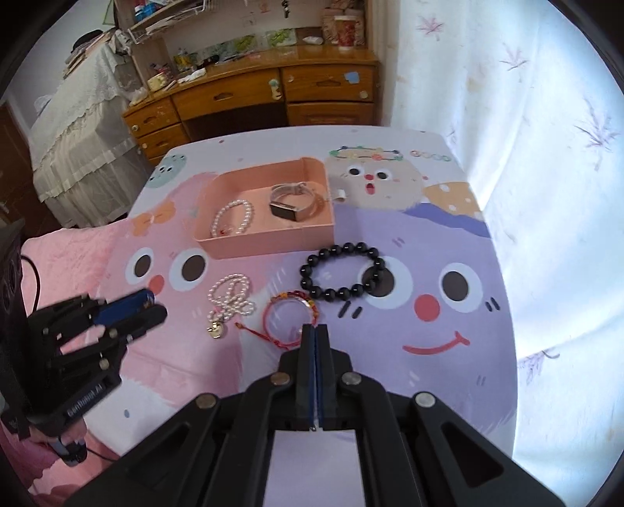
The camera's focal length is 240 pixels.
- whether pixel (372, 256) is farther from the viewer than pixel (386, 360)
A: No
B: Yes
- B
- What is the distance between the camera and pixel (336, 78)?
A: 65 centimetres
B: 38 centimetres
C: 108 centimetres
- A
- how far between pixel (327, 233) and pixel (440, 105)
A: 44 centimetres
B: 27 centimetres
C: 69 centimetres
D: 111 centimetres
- A
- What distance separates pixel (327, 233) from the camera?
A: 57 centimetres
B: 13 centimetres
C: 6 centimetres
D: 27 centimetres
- D
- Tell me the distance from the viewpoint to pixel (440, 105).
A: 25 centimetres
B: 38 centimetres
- B
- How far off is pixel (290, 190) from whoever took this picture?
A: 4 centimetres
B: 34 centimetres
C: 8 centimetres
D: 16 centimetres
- B
